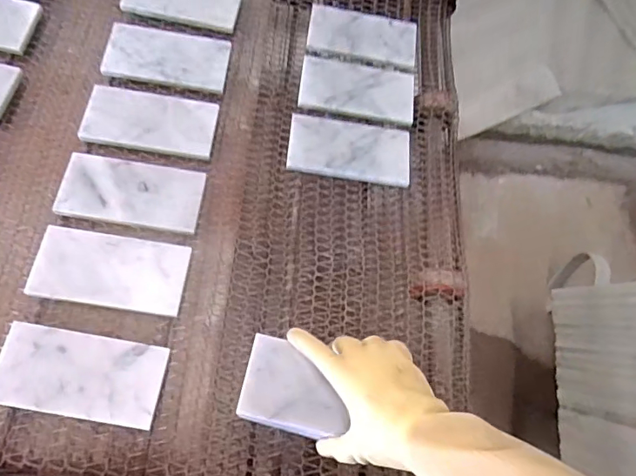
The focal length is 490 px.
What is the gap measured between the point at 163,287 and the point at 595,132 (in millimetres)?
2182

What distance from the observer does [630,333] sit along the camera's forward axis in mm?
1036

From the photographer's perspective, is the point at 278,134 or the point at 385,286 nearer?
the point at 385,286

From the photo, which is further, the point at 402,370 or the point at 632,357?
the point at 632,357

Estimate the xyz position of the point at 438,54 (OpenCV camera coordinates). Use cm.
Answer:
(19.8, -30.2, 82.9)

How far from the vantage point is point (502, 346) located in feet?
4.601

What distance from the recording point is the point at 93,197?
1.783 ft

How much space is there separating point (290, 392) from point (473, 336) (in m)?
1.062

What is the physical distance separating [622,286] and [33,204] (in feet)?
3.731

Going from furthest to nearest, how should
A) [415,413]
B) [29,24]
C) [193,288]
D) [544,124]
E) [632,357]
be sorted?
[544,124], [632,357], [29,24], [193,288], [415,413]

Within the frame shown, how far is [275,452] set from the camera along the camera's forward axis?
0.478m

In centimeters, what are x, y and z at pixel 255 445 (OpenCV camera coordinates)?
(-6.3, 20.7, 47.9)

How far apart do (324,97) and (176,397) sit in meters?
0.429

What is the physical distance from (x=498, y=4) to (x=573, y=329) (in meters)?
1.269

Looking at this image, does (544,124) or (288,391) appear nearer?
(288,391)

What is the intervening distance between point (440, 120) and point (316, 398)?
45.8 centimetres

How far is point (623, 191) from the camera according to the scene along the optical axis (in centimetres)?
211.5

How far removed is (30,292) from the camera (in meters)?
0.487

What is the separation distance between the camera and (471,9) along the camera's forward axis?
6.024 ft

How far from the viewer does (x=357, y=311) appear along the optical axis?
561mm

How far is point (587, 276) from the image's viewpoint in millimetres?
1522

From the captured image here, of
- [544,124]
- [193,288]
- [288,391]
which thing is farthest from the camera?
[544,124]

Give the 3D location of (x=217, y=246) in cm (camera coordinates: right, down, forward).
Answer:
(-11.9, 1.0, 57.4)
